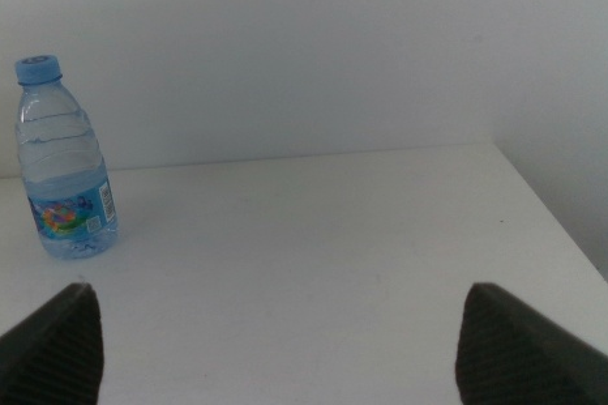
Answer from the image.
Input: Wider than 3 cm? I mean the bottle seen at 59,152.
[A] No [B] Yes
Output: B
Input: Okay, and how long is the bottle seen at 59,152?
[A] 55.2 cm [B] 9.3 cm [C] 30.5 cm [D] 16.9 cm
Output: D
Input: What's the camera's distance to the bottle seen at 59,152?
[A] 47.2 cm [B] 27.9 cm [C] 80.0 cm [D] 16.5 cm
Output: A
